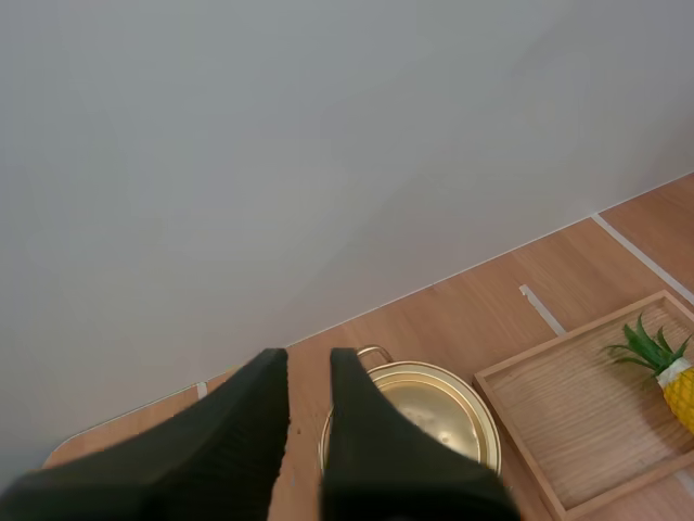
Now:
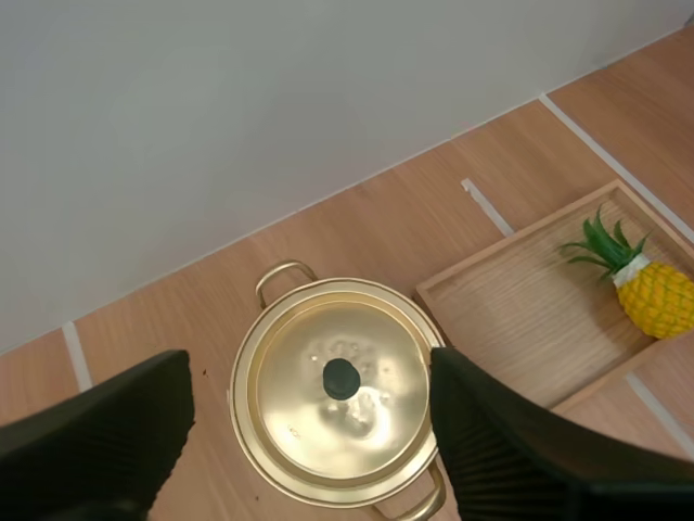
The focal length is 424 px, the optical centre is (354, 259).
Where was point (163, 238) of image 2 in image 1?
[278, 322]
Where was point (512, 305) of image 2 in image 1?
[562, 397]
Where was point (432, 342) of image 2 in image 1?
[485, 422]
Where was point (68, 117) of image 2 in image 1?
[239, 242]
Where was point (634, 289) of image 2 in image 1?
[675, 390]
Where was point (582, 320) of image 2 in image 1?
[631, 417]
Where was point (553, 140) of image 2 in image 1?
[605, 253]
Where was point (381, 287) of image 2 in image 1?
[443, 371]
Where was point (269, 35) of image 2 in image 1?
[367, 190]
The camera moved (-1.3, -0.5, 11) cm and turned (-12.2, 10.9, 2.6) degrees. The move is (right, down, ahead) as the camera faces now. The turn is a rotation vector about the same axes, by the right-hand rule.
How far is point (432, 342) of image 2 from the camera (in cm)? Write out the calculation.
In image 1: (485, 422)
Lens distortion: small
Without the rotation = (485, 422) rotated by (12.2, -10.9, -2.6) degrees = (400, 317)
Shift in x = 400 - 432 = -32 px
Pixels from centre = 400 - 354 = 46 px
Depth = (focal length * move right - pixels from centre * move ahead) / shift = (424 * (-1.3) - 46 * 11) / (-32) = (-551.2 - 506) / (-32) = -1057.2 / (-32) = 33.0 cm
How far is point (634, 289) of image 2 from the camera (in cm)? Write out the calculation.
In image 1: (675, 390)
Lens distortion: small
Without the rotation = (675, 390) rotated by (12.2, -10.9, -2.6) degrees = (557, 276)
Shift in x = 557 - 634 = -77 px
Pixels from centre = 557 - 354 = 203 px
Depth = (focal length * move right - pixels from centre * move ahead) / shift = (424 * (-1.3) - 203 * 11) / (-77) = (-551.2 - 2233) / (-77) = -2784.2 / (-77) = 36.2 cm
